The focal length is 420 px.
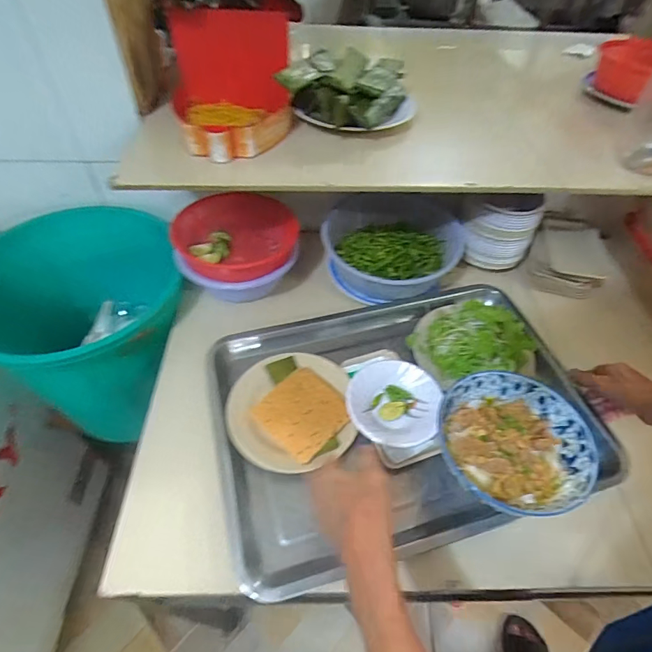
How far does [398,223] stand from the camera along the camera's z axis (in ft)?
2.520

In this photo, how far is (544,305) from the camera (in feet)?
2.363

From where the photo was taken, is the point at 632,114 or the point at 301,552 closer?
the point at 301,552

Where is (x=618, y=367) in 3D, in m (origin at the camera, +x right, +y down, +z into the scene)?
(0.362, 0.051, 0.514)

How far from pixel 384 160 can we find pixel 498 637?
1.068 metres

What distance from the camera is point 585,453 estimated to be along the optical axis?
46.4 centimetres

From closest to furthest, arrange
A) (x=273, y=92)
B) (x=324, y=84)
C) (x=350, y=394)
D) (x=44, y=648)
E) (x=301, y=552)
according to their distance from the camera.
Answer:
1. (x=301, y=552)
2. (x=350, y=394)
3. (x=324, y=84)
4. (x=273, y=92)
5. (x=44, y=648)

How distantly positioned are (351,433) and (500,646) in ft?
2.706

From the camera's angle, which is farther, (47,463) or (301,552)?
(47,463)

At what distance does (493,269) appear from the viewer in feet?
2.375

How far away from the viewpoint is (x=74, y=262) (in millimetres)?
706

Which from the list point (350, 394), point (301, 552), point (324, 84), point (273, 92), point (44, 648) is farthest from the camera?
point (44, 648)

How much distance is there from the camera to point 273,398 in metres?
0.533

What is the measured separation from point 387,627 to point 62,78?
0.769 metres

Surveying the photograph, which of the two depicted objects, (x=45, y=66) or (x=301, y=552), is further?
(x=45, y=66)

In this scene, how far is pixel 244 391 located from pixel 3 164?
590mm

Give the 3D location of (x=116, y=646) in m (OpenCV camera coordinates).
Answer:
(-0.480, 0.735, 0.955)

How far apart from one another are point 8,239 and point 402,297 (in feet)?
2.000

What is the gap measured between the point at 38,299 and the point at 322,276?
48.4 cm

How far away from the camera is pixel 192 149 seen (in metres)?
0.570

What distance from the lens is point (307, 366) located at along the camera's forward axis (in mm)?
584

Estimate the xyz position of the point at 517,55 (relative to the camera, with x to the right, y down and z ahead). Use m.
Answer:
(0.485, -0.685, 1.053)

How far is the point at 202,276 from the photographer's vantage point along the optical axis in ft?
2.007
